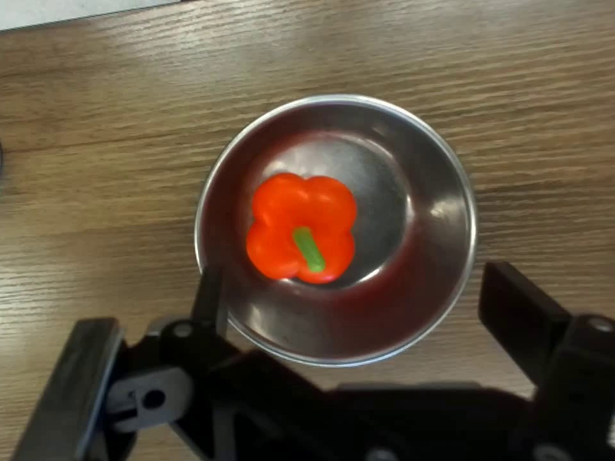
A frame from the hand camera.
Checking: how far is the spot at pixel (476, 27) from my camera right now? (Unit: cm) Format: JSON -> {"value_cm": 22.4}
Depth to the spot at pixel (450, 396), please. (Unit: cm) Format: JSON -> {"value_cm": 9.6}
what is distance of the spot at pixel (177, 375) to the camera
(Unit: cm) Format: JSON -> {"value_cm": 10.7}
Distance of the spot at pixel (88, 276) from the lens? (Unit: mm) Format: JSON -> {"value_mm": 253}
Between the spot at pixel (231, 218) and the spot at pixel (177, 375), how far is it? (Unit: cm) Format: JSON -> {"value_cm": 12.8}
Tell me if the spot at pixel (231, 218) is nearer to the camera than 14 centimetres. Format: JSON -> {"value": false}
